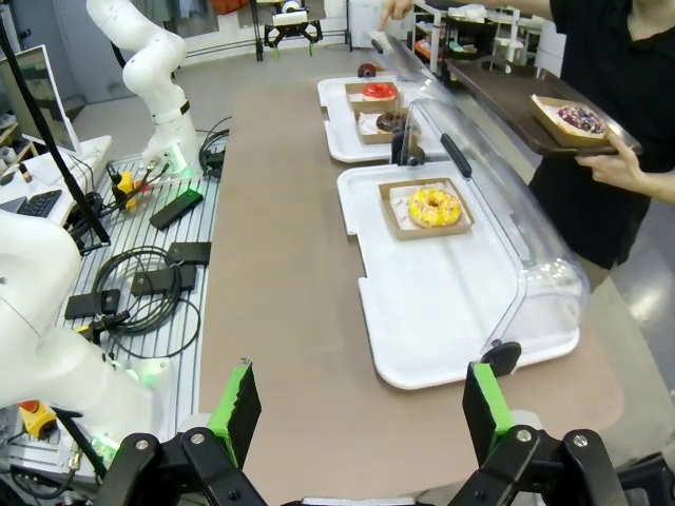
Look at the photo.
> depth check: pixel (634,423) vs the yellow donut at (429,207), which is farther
Pixel (634,423).
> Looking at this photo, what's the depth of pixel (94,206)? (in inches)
About 36.3 inches.
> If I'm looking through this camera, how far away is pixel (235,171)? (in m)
About 0.812 meters.
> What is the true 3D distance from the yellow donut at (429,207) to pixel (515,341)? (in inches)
About 11.9 inches.
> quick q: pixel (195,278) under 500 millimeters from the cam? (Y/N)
N.
